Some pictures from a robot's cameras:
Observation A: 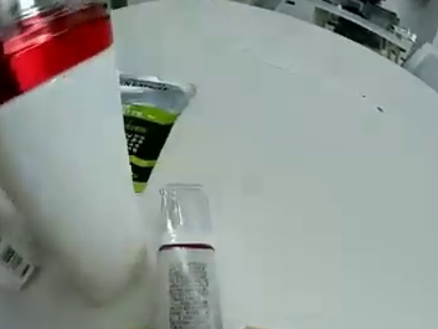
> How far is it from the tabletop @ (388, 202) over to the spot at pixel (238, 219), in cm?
14.8 centimeters
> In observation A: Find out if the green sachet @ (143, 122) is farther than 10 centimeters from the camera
Yes
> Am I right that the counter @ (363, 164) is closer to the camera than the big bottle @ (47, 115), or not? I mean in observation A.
No
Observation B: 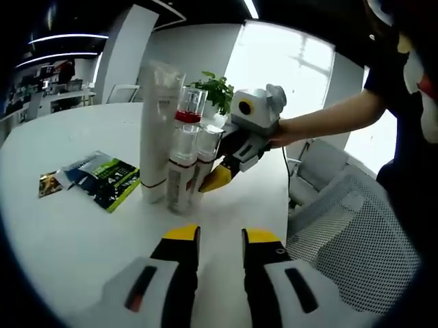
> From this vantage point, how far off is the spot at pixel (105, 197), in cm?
16.0 centimeters
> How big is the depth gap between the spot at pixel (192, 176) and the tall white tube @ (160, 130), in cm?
2.7 centimeters
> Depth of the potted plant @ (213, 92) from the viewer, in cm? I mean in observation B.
87.8 centimeters
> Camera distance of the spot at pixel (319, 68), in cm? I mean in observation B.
163.8 centimeters
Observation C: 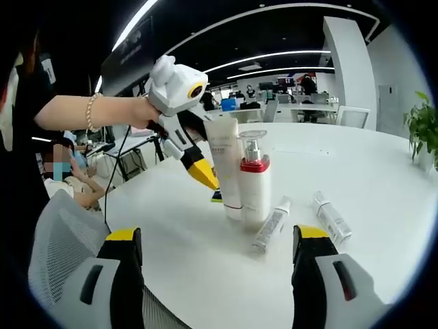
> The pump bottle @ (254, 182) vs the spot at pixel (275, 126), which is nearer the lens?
The pump bottle @ (254, 182)
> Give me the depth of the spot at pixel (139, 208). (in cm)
36.0 centimeters
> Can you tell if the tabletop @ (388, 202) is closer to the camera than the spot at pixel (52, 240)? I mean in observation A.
No
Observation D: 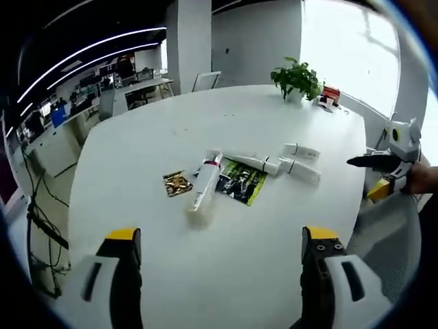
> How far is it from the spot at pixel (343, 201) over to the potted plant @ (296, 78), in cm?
82.7 centimeters
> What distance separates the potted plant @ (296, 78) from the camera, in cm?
73.2 centimeters
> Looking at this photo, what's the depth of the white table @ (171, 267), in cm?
18.1 centimeters
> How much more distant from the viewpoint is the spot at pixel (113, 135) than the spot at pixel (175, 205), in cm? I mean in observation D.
24.8 centimeters
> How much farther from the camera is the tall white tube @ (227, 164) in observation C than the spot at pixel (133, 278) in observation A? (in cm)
9.6 centimeters
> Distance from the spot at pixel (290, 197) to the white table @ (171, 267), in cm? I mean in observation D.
27.7 centimeters
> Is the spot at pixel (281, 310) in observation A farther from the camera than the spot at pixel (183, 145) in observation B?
No
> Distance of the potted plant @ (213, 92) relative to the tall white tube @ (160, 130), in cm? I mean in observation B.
84.6 centimeters
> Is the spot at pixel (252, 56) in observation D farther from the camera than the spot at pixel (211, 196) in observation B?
Yes
